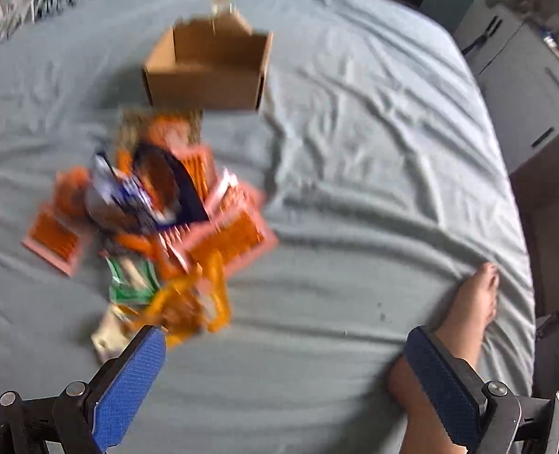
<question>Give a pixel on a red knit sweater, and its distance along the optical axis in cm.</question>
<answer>The camera can't see the red knit sweater from here.</answer>
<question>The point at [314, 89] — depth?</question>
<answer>49.3 cm</answer>
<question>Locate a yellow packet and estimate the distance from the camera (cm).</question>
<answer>[189, 306], 29.2 cm</answer>
